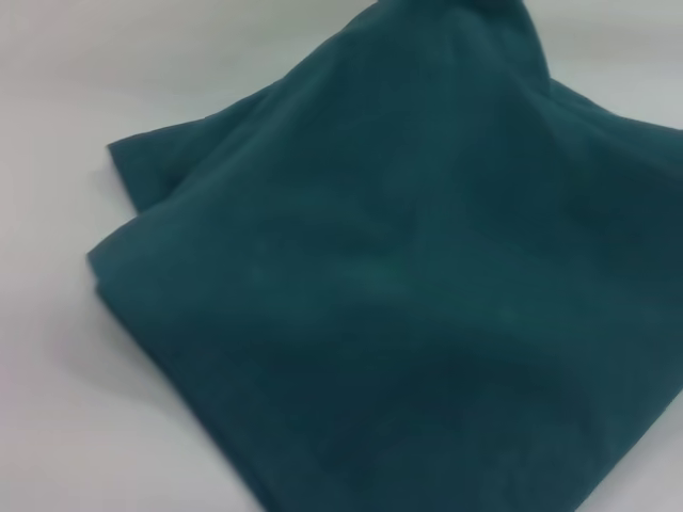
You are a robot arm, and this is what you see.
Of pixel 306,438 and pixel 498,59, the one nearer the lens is pixel 306,438.
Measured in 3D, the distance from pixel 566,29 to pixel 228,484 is 14.7 inches.
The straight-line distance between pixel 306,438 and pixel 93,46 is 14.2 inches.
